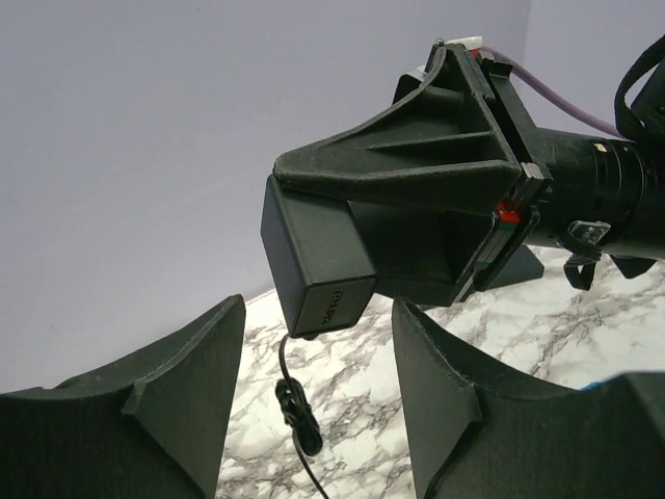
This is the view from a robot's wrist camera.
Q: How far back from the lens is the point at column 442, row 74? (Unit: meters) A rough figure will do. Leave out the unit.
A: 0.19
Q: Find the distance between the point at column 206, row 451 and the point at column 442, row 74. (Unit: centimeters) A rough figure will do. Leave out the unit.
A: 18
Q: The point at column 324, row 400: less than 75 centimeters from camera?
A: yes
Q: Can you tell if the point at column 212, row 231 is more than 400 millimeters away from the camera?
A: yes
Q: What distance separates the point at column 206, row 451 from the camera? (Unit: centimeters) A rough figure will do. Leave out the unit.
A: 10
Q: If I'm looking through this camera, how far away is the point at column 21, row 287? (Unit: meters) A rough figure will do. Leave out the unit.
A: 0.56
